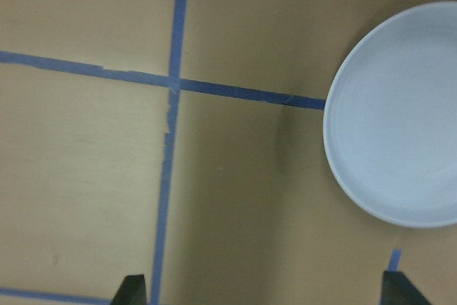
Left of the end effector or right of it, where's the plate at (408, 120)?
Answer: right
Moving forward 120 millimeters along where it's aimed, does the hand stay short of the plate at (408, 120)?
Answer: yes
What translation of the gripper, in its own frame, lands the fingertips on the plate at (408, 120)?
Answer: 152 millimeters right, 56 millimeters up and 210 millimeters forward
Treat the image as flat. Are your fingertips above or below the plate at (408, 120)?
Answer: below
